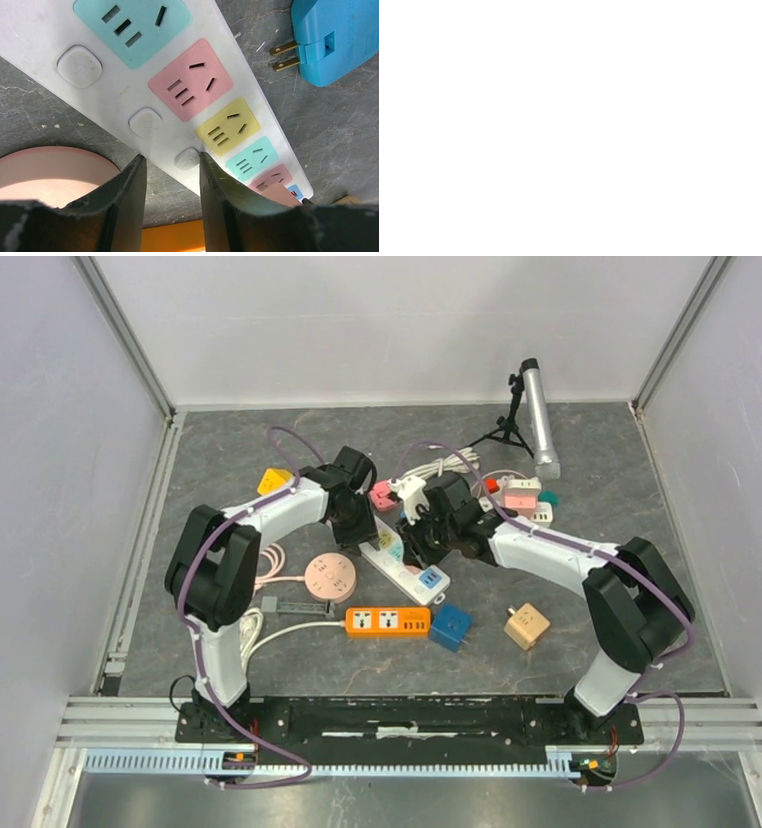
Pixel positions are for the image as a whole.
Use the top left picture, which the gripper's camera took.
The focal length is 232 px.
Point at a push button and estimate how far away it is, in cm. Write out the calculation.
Position in the image: (187, 158)
Endpoints: (177, 166), (198, 152)
Apparent span = √((198 - 177)² + (166 - 152)²) = 25 px
Physical span ≈ 1.6 cm
Depth = focal length · physical span / apparent span = 232 · 1.6 / 25 = 14.8 cm
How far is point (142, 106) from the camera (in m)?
0.113
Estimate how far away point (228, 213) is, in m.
0.065
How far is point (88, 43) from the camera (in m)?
0.089
